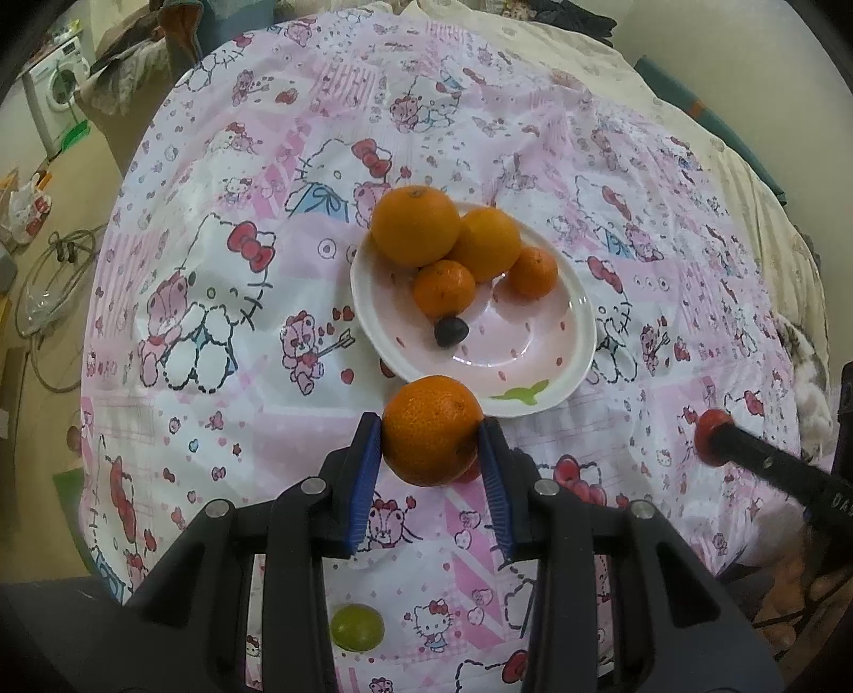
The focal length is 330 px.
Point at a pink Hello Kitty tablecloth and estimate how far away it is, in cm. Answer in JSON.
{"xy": [214, 267], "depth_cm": 19.0}
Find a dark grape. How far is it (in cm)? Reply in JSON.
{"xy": [451, 332], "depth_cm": 22.4}
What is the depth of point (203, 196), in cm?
21.0
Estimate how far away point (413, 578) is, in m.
0.162
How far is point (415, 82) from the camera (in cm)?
35.6
